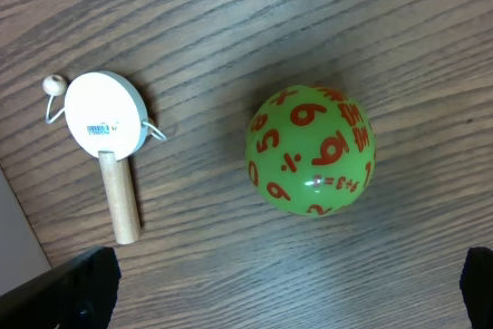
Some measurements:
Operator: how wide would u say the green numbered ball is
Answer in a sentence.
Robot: That'd be about 2.3 inches.
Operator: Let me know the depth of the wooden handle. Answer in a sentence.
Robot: The depth is 8.1 inches.
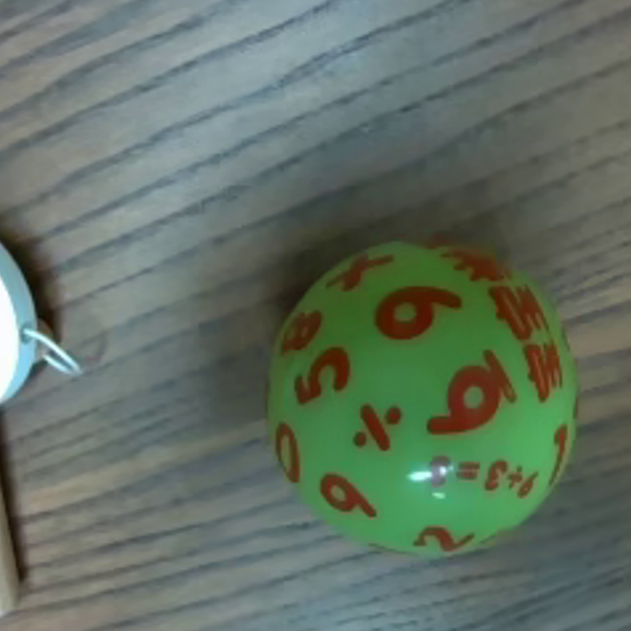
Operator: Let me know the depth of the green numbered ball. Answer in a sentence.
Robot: The depth is 6.0 inches.
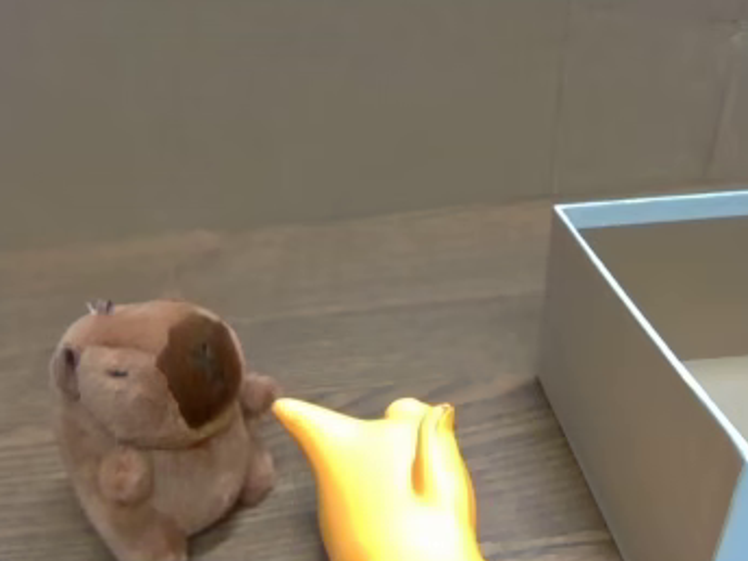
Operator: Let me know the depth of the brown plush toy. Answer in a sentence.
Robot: The depth is 10.2 inches.
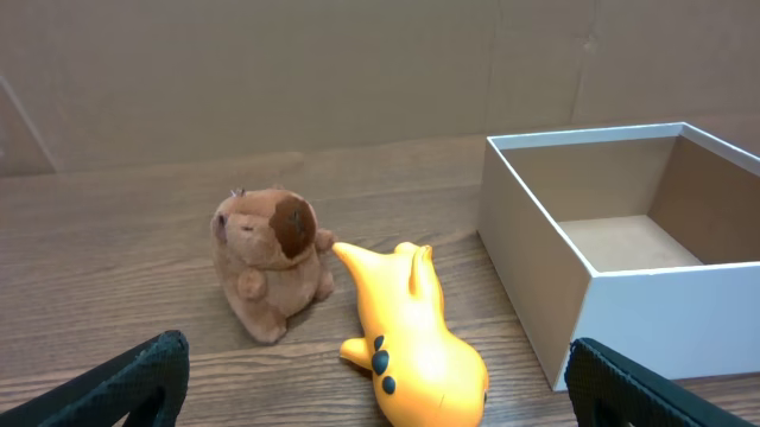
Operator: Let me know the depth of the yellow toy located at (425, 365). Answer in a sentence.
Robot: The depth is 7.9 inches.
